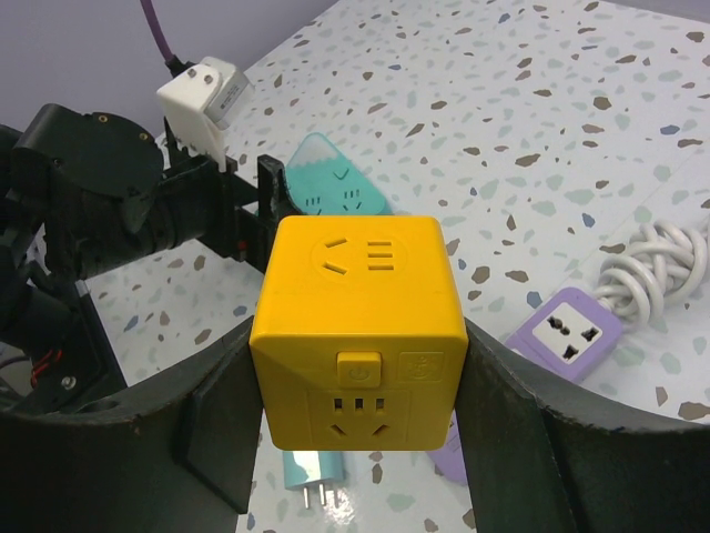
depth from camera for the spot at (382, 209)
~16.3 in

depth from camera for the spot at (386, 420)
~5.2 in

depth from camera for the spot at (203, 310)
~18.1 in

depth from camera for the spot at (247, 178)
~21.7 in

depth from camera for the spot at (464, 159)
~18.1 in

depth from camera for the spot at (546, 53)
~20.0 in

